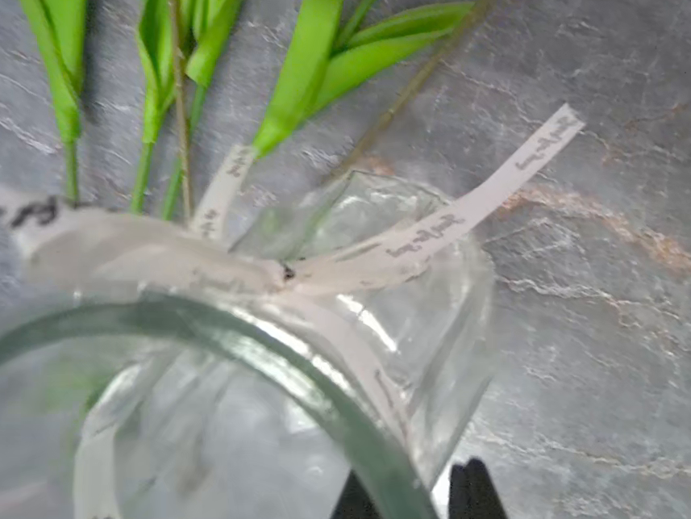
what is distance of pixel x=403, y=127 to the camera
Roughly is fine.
It's about 24 centimeters away.
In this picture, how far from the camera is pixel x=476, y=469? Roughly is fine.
I'd say 9 centimeters.
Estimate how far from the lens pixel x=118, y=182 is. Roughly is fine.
28 centimeters or so.
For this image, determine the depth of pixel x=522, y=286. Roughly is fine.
Roughly 25 centimeters from the viewpoint.
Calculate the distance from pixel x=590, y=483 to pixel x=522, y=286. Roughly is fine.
Estimated: 9 centimeters.
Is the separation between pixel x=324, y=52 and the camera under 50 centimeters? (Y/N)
Y
